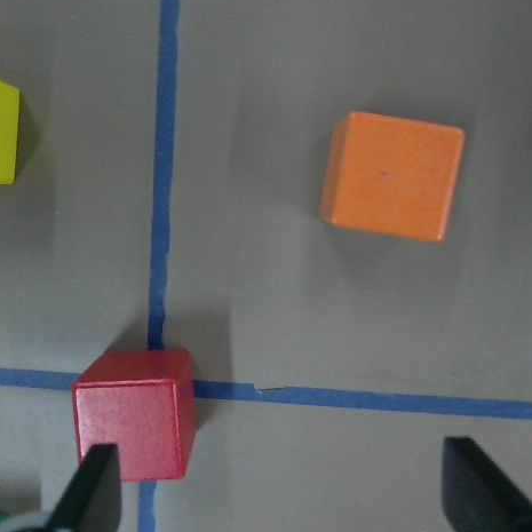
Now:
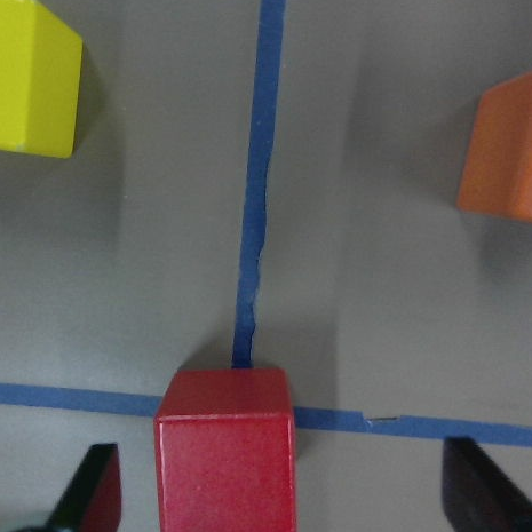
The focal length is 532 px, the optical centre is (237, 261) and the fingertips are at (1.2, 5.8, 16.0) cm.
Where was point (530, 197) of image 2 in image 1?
[346, 210]
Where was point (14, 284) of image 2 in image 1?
out of view
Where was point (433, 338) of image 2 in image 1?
[306, 322]
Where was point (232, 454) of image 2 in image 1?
[133, 413]
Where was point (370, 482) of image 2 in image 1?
[263, 441]
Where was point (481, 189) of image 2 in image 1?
[326, 203]
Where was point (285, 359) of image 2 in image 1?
[190, 342]
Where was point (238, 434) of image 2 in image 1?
[137, 397]
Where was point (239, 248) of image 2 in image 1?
[149, 253]
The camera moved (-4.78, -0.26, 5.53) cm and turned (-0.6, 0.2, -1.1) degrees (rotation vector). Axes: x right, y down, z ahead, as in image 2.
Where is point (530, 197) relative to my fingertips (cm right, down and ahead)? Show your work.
In image 1: (346, 210)
Lens distortion: small
With the camera's turn undone = (346, 210) rotated by (0.6, -0.2, 1.1) degrees = (345, 206)
Shift in x = 345 - 530 = -185 px
Pixels from centre = 345 - 237 = 108 px
Depth = (focal length · move right - pixels from centre · move ahead) / shift = (532 · (-4.78) - 108 · 5.53) / (-185) = (-2542.96 - 597.24) / (-185) = -3140.2 / (-185) = 17.0 cm
Right of the camera = (x - centre x) · depth / focal length = (530 - 237) · 17.0 / 532 = 9.4 cm
Down from the camera = (y - centre y) · depth / focal length = (197 - 261) · 17.0 / 532 = -2.0 cm
From the fingertips = (right, down, depth) - fingertips = (9.4, -2.0, 17.0) - (1.2, 5.8, 16.0) = (8.2, -7.8, 1.0) cm
If I closed now, would that point be between the fingertips? no
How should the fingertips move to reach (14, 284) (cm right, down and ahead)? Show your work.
In image 1: out of view, so can't triangulate
Estimated depth ≈ 22.8 cm
Right of the camera = (x - centre x) · depth / focal length = (14 - 237) · 22.8 / 532 = -9.6 cm
Down from the camera = (y - centre y) · depth / focal length = (284 - 261) · 22.8 / 532 = 1.0 cm
From the fingertips = (right, down, depth) - fingertips = (-9.6, 1.0, 22.8) - (1.2, 5.8, 16.0) = (-10.8, -4.8, 6.8) cm
If I closed now, would that point be between the fingertips? no
